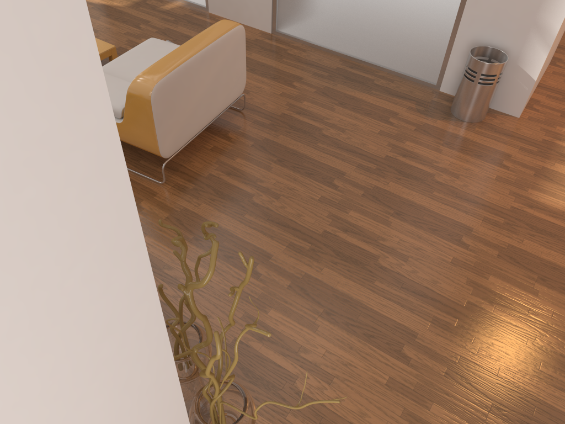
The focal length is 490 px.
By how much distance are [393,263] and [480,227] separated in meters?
0.59

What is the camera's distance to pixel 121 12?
4466 mm

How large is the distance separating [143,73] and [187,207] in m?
0.75

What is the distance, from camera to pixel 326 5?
12.6 feet

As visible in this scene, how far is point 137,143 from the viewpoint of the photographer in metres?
2.73

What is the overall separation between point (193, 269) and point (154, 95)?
2.92 ft

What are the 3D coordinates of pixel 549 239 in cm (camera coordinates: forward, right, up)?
(268, 146, -15)

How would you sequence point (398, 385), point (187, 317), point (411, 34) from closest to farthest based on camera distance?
point (398, 385) < point (187, 317) < point (411, 34)

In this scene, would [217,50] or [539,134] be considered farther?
[539,134]

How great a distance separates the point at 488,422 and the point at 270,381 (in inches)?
35.2

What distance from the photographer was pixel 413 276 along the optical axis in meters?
2.47

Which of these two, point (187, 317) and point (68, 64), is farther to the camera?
point (187, 317)

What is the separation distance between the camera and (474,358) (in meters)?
2.16

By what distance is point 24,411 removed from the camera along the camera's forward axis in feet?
2.01

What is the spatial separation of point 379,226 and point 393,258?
0.75ft

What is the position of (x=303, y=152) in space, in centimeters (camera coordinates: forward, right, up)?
(313, 13, 38)

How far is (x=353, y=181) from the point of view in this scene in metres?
2.96

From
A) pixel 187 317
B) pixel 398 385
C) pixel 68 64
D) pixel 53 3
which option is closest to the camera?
pixel 53 3

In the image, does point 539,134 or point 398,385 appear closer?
point 398,385

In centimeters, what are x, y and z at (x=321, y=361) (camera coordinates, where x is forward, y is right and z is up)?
(212, 17, -65)

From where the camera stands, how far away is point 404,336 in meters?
2.22

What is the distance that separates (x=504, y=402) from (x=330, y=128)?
6.47ft

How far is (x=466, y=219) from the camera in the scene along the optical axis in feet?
9.07
